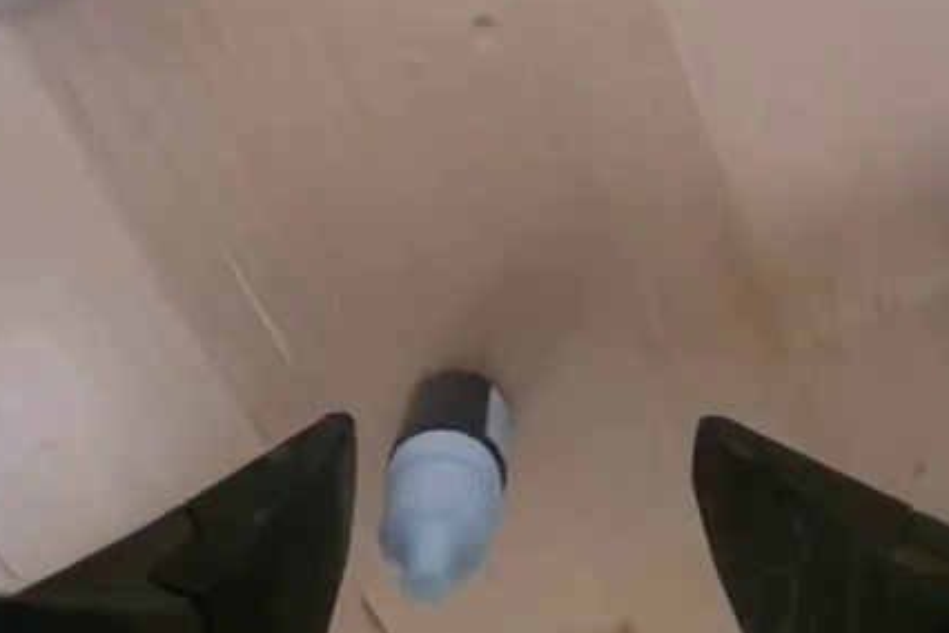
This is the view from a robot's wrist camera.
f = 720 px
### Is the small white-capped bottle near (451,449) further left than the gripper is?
Yep.

